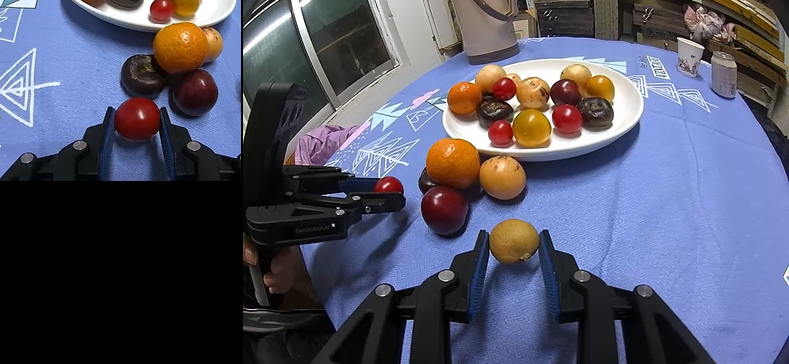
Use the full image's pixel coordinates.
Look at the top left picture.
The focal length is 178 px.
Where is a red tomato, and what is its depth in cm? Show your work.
Location: (137, 119)
Opposite edges: (114, 119), (160, 119)
Size in the image = 160 - 114 = 46 px
Actual size ≈ 2.9 cm
Depth = focal length * actual size / size in the image = 178 * 2.9 / 46 = 11.2 cm
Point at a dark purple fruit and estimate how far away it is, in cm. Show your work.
Location: (142, 76)
Opposite edges: (120, 76), (165, 76)
Size in the image = 165 - 120 = 45 px
Actual size ≈ 3.9 cm
Depth = focal length * actual size / size in the image = 178 * 3.9 / 45 = 15.4 cm
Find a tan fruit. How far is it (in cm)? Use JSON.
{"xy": [215, 44], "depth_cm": 16.0}
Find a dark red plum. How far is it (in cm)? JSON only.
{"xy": [195, 92], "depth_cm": 13.2}
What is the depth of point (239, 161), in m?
0.063
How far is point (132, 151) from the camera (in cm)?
13.4
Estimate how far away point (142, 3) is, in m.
0.217
